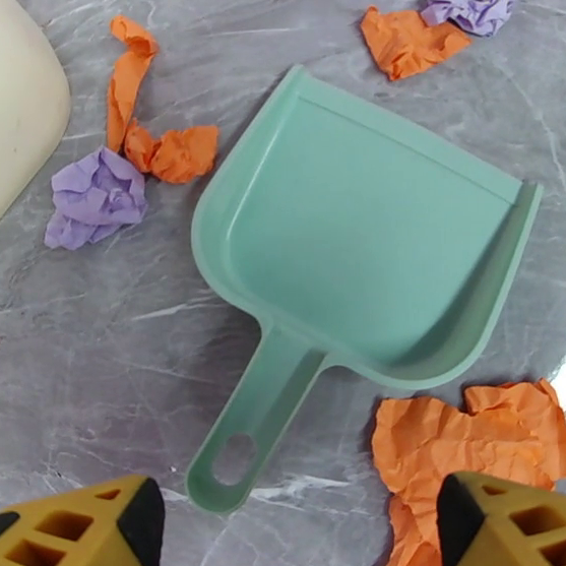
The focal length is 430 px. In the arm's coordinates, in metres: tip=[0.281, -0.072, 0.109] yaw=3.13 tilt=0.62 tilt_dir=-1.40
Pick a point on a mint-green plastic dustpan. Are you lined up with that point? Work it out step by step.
Mint-green plastic dustpan: at (366, 239)
Going straight down, the gripper lands at: (336, 418)
Offset right in the image ≈ 0.014 m
Offset up in the image ≈ 0.085 m
Image right, in the arm's axes = (cos(yaw), sin(yaw)) = (cos(3.13), sin(3.13)) = (-1.000, 0.012)
Image up, in the arm's axes = (-sin(yaw), cos(yaw)) = (-0.012, -1.000)
Move = offset right × image right + offset up × image up = 0.014 × (-1.000, 0.012) + 0.085 × (-0.012, -1.000) = (-0.015, -0.085) m
New position = tip + move = (0.281, -0.072) + (-0.015, -0.085) = (0.266, -0.157) m
Length of the move = √((-0.015)² + (-0.085)²) = 0.086 m
Lined up (within 0.02 m)? 0.086 ≥ 0.02, so no
